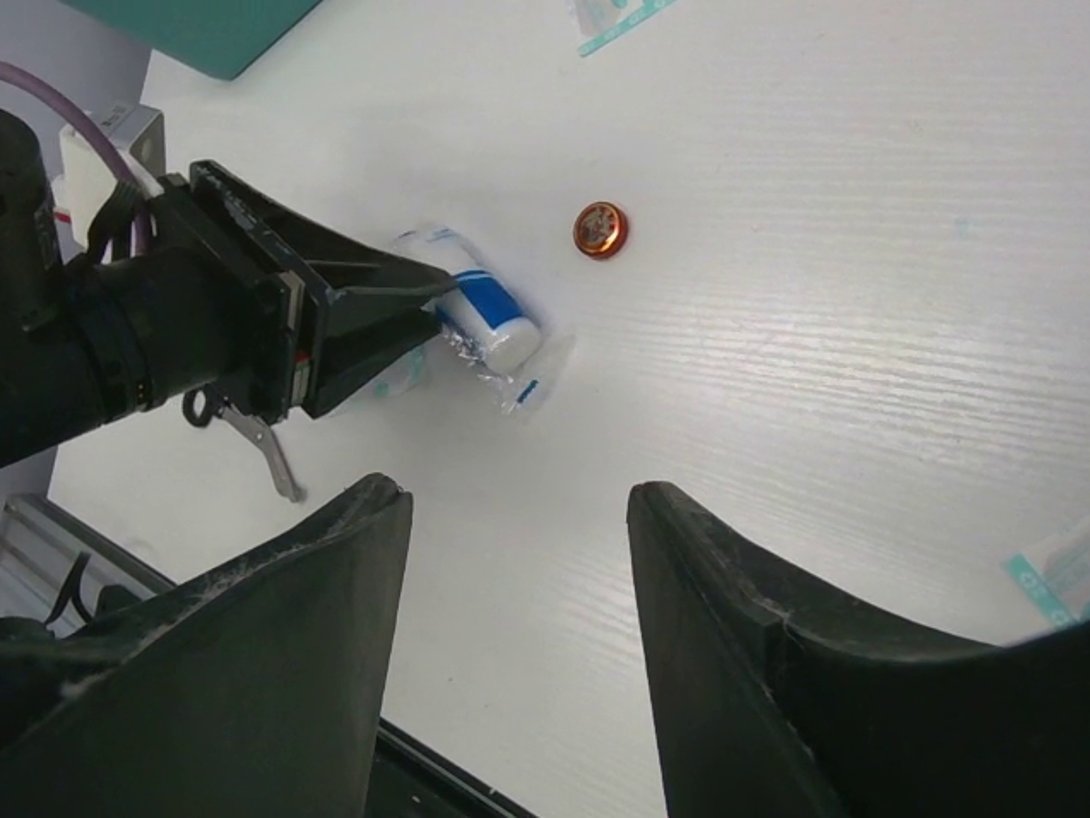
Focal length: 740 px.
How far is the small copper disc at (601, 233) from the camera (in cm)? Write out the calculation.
Actual size: about 2.6 cm
Endpoints: (601, 202), (601, 257)
Size in pixels = 257 - 202 = 55 px
Depth = focal length * actual size / size in pixels = 740 * 2.6 / 55 = 35.0 cm
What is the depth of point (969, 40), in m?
0.27
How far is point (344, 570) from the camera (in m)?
0.10
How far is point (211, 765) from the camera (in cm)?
6.2
